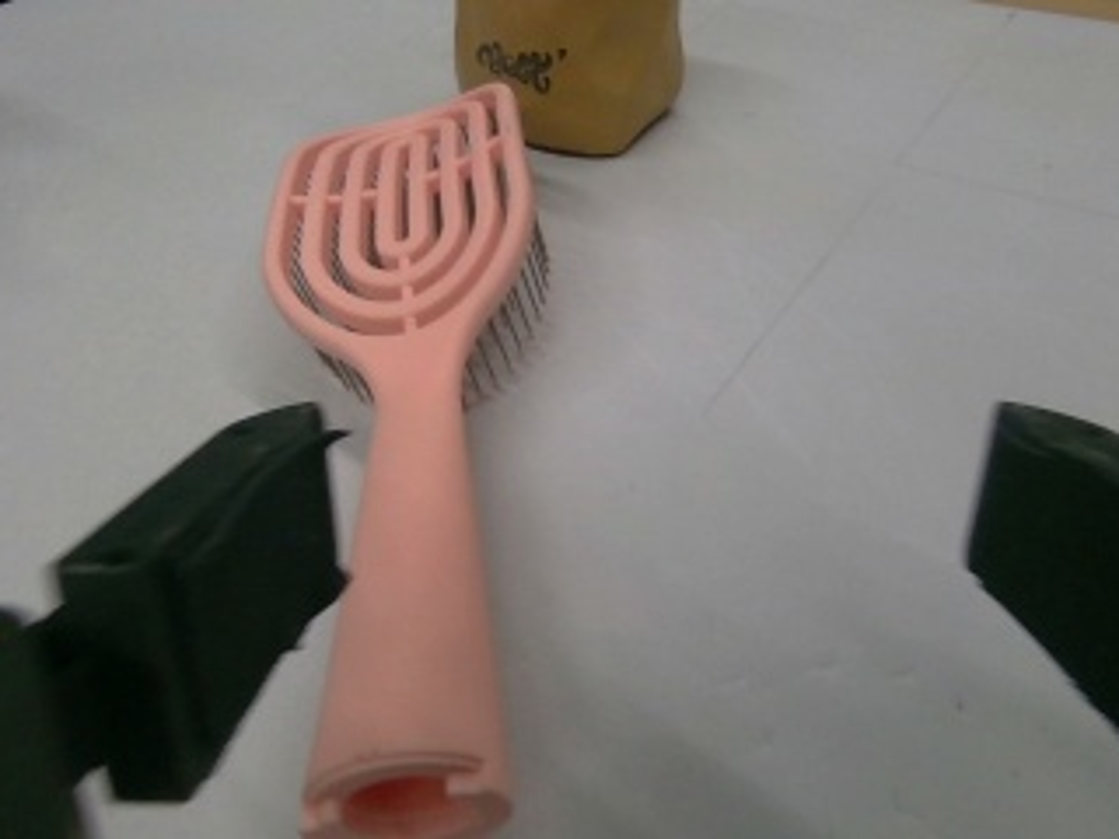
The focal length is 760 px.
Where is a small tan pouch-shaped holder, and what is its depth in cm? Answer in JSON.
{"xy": [582, 54], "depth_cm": 24.8}
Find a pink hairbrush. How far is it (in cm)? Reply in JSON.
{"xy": [407, 267], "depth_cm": 18.8}
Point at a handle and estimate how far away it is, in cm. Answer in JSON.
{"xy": [407, 735], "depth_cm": 9.0}
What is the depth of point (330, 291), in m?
0.185
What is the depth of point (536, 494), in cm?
17.7
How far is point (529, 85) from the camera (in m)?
0.261
